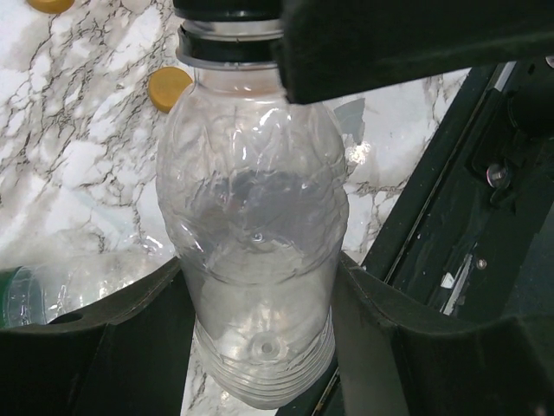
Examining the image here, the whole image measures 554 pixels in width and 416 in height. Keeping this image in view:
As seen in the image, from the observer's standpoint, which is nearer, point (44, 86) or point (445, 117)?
point (44, 86)

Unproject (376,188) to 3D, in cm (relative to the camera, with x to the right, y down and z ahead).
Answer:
(9.8, -2.4, 33.9)

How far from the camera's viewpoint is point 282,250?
82 millimetres

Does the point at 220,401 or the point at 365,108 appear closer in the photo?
the point at 220,401

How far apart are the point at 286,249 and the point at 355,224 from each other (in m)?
0.258

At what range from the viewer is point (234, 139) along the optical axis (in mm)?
71

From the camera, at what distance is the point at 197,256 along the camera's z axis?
84mm

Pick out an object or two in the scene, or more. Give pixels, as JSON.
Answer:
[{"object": "clear bottle", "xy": [255, 260]}]

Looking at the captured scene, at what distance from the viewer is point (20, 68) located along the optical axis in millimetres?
280

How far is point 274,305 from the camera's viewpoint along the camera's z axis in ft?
0.303

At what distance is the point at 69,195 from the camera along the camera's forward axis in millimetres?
276

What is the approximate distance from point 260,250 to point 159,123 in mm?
257

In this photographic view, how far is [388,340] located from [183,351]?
7.8cm

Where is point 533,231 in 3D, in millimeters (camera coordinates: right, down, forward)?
(283, 22, 373)

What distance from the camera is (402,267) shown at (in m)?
0.338

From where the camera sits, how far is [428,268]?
1.126 feet

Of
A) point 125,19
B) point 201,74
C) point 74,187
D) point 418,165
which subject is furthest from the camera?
point 418,165

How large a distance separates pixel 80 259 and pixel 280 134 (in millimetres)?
263
